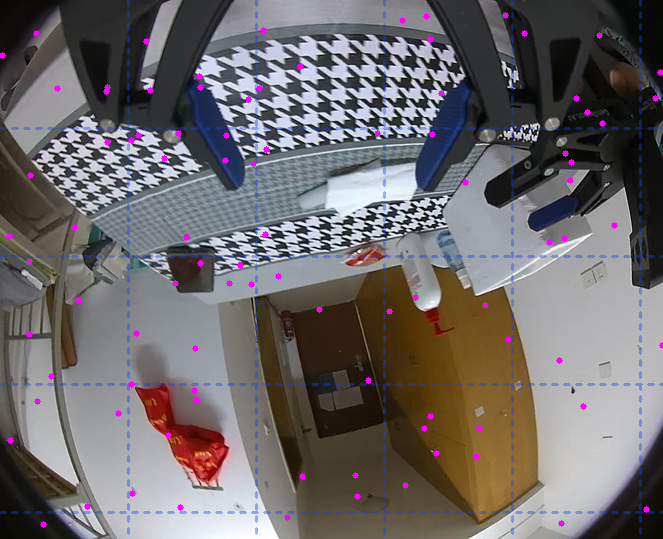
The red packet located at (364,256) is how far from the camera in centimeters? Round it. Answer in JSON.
{"answer_cm": 46}

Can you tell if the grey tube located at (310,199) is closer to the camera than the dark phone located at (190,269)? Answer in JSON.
{"answer": true}

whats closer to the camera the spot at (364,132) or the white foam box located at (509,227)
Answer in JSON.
{"answer": "spot at (364,132)"}

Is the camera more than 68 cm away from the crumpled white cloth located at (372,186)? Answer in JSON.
{"answer": false}

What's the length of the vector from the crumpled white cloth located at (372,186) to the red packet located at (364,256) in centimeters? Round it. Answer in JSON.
{"answer_cm": 20}

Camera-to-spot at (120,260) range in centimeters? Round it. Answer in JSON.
{"answer_cm": 118}

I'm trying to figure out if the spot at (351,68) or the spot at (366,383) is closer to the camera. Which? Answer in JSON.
{"answer": "spot at (351,68)"}

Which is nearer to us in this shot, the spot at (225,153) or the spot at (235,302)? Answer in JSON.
{"answer": "spot at (225,153)"}

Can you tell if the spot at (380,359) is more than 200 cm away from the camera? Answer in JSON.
{"answer": true}

